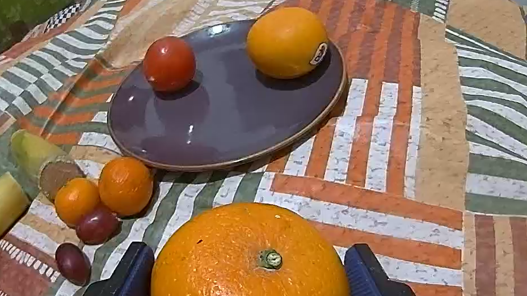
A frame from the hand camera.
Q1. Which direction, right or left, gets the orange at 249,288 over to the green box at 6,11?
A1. left

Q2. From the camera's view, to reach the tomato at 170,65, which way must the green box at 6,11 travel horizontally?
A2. right

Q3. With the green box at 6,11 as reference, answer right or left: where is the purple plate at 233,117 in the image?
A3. right

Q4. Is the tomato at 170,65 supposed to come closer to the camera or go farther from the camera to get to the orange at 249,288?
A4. closer

